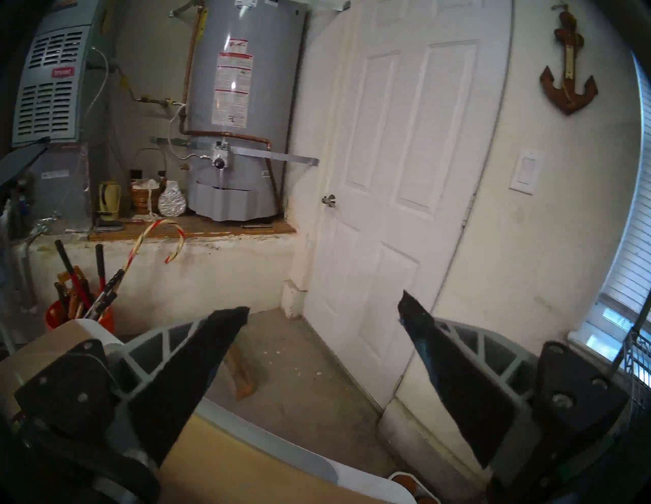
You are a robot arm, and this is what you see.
The camera depth at the surface at (486,53) is 0.64m.
Of the surface at (278,264) and the surface at (230,195), the more distant from the viewpoint is the surface at (278,264).
The surface at (174,205) appears at a camera distance of 1.46m.
Seen from the camera, the surface at (345,42) lies at a depth of 1.16m.
Between the surface at (345,42) and the surface at (230,195), the distance is 1.02m.
In this image, the depth of the surface at (118,213) is roughly 1.25m.
